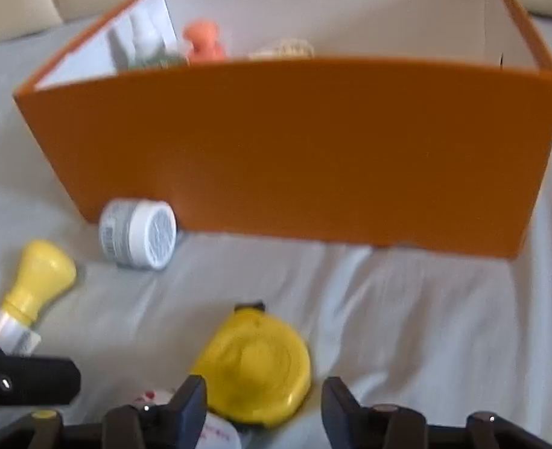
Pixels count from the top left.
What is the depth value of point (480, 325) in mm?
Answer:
201 millimetres
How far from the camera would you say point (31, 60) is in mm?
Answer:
641 millimetres
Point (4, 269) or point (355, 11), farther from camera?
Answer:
point (355, 11)
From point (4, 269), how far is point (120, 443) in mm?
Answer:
275 millimetres
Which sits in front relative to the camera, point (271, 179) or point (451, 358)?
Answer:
point (451, 358)
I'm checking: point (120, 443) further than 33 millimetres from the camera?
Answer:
yep
